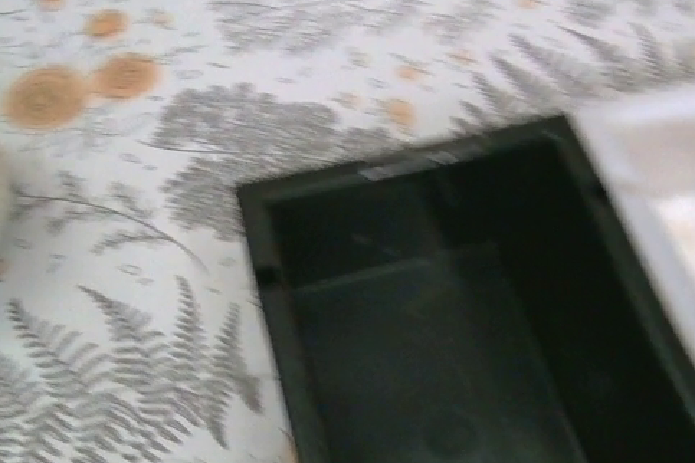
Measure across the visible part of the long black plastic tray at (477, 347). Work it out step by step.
Actual size ≈ 11.6 cm
Edge pixels: (296, 441), (684, 351)
Apparent size = √((684 - 296)² + (441 - 351)²) = 398 px
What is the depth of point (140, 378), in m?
0.233
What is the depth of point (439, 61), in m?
0.301
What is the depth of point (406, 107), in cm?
28.9
